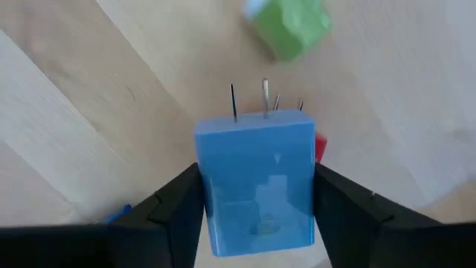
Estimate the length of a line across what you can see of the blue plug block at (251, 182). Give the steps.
Physical size ≈ 4.2 cm
Opposite edges: (204, 189), (313, 175)
Apparent size = √((313 − 204)² + (189 − 175)²) = 110 px
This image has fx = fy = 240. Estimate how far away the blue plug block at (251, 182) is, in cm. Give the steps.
Depth = focal length × physical size ÷ apparent size = 240 × 4.2 ÷ 110 = 9.2 cm
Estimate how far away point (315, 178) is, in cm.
9.4
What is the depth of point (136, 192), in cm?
15.1
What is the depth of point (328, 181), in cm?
8.5
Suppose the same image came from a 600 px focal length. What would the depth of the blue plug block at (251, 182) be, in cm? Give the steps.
Depth = focal length × physical size ÷ apparent size = 600 × 4.2 ÷ 110 = 22.9 cm
